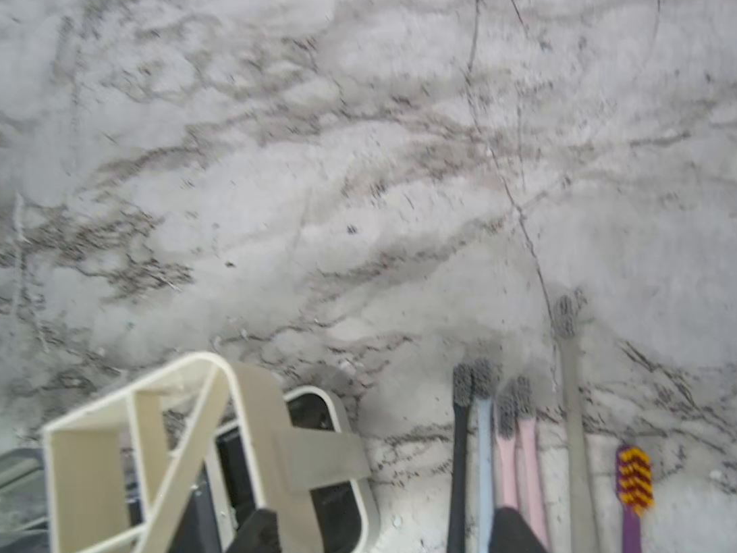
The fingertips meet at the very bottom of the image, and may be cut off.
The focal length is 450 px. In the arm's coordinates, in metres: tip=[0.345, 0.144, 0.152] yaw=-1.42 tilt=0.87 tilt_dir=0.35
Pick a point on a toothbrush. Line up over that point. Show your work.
Toothbrush: at (632, 459)
Where the gripper would land: (452, 505)
Gap right in the picture ≈ 0.081 m
Gap up in the picture ≈ 0.019 m
Picture right, in the arm's axes = (cos(yaw), sin(yaw)) = (cos(-1.42), sin(-1.42)) = (0.150, -0.989)
Picture up, in the arm's axes = (-sin(yaw), cos(yaw)) = (0.989, 0.150)
Move = gap right · picture right + gap up · picture up = 0.081 · (0.150, -0.989) + 0.019 · (0.989, 0.150) = (0.031, -0.077) m
Target = tip + move = (0.345, 0.144) + (0.031, -0.077) = (0.376, 0.067) m
Length of the move = √(0.031² + (-0.077)²) = 0.083 m
Lined up before the move (within 0.02 m)? 0.083 ≥ 0.02, so no
